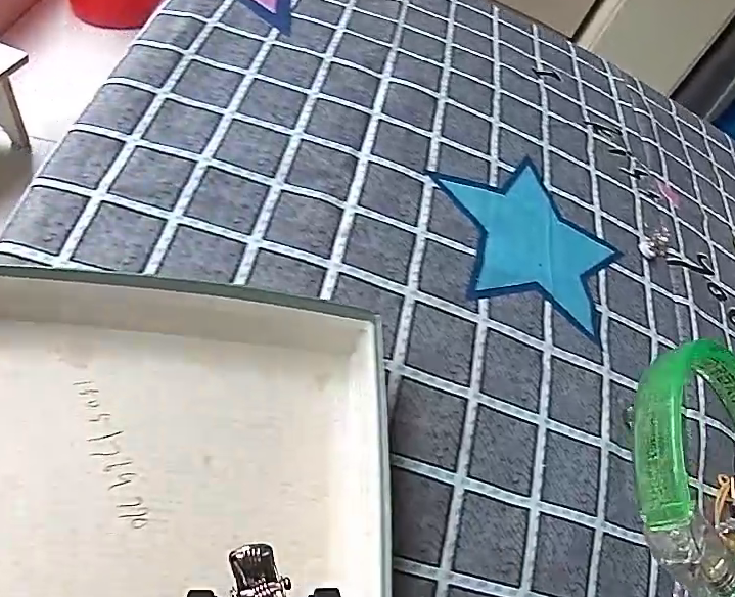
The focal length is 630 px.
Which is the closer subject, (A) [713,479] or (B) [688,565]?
(B) [688,565]

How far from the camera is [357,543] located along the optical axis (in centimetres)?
22.5

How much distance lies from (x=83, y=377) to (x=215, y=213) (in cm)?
10.9

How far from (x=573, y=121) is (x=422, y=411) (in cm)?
30.1

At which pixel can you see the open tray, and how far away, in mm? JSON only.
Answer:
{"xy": [95, 301], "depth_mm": 239}

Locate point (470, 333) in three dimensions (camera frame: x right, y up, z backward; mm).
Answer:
(52, -16, -314)

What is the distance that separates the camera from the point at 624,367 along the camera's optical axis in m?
0.343

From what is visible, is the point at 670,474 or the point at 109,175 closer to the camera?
the point at 670,474

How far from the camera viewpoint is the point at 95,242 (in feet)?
0.897

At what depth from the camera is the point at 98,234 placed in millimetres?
276

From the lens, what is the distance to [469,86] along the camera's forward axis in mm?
441

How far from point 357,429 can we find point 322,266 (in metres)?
0.090

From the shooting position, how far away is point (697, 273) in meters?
0.426

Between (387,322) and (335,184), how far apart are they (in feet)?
0.285

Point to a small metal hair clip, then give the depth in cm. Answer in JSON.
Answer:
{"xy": [259, 579], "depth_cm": 11.9}

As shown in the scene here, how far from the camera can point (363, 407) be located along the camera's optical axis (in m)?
0.246

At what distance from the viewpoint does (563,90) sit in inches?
19.42

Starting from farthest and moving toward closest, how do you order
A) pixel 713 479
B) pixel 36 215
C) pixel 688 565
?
1. pixel 713 479
2. pixel 36 215
3. pixel 688 565

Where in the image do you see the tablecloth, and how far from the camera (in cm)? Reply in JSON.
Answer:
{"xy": [279, 157], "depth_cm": 33.8}

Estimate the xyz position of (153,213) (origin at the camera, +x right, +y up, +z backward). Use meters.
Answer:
(-0.101, 0.044, -0.292)
